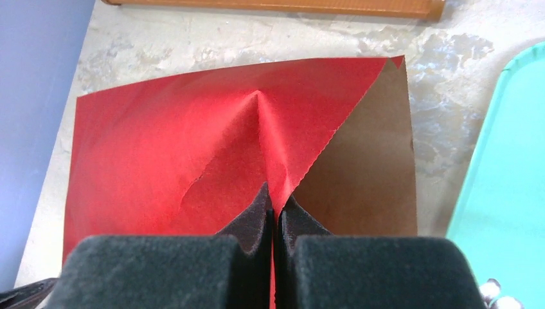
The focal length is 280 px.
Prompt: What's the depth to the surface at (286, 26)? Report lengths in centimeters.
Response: 34.2cm.

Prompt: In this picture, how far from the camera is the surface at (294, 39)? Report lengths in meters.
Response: 0.337m.

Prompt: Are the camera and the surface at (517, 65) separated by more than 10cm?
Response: Yes.

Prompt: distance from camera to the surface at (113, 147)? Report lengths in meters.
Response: 0.235m.

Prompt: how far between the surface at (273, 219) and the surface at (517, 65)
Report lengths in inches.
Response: 11.3in.

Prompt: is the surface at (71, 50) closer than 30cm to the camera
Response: No.

